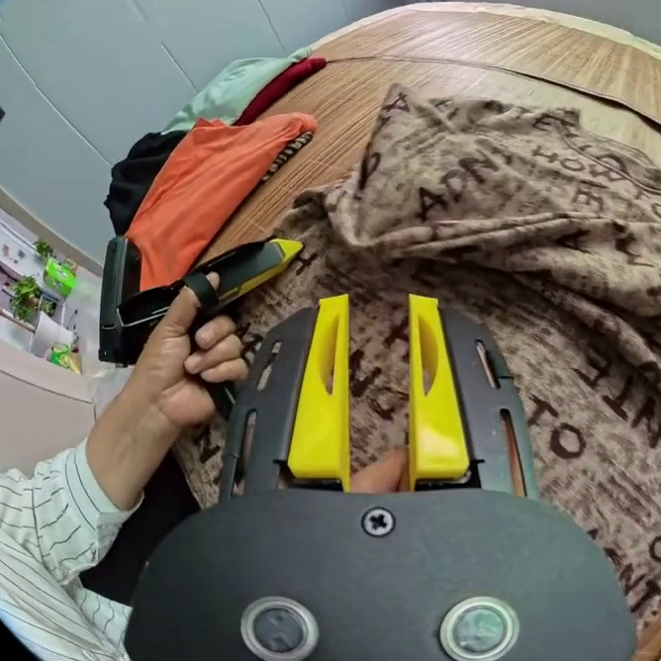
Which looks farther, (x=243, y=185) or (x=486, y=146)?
(x=243, y=185)

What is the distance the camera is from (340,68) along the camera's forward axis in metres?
0.461

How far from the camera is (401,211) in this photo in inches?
8.79

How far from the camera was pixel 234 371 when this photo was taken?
0.235 m

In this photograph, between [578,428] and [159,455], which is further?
[159,455]

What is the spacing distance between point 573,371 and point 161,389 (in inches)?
12.09

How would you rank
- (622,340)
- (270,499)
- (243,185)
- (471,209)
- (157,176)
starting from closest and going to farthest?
1. (270,499)
2. (622,340)
3. (471,209)
4. (243,185)
5. (157,176)

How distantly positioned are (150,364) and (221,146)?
448 mm

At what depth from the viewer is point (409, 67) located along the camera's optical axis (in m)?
0.360

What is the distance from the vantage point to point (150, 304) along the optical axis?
0.717 ft

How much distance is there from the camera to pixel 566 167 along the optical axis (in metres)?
0.181

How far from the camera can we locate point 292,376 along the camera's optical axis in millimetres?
85

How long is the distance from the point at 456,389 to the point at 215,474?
249 mm

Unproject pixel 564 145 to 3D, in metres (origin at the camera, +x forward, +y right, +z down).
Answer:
(0.188, 0.250, -0.207)

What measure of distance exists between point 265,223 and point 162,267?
168 millimetres

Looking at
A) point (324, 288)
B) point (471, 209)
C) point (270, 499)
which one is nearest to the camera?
point (270, 499)

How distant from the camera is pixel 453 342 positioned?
0.279ft

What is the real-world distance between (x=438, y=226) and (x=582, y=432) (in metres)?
0.188

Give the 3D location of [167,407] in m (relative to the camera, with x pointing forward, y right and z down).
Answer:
(0.202, -0.133, 0.061)

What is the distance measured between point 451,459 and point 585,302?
175mm

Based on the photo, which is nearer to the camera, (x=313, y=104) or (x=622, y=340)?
(x=622, y=340)

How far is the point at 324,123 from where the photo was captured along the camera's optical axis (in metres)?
0.379

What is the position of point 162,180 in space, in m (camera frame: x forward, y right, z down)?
(0.450, -0.343, -0.280)
